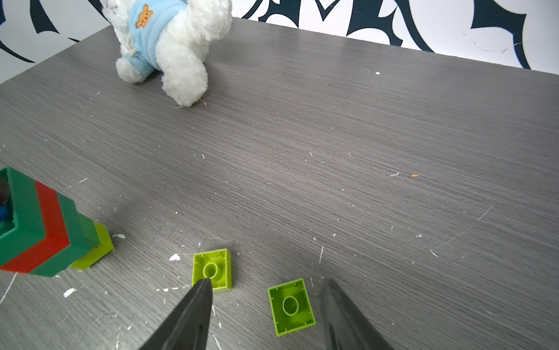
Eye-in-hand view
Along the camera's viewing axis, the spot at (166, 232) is 0.223 m out.
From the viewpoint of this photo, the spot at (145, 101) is 0.358 m away.
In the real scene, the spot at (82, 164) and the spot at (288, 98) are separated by 0.330 m, point to point.
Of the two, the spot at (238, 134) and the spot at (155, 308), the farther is the spot at (238, 134).
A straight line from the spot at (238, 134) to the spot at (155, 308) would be 0.216 m long.
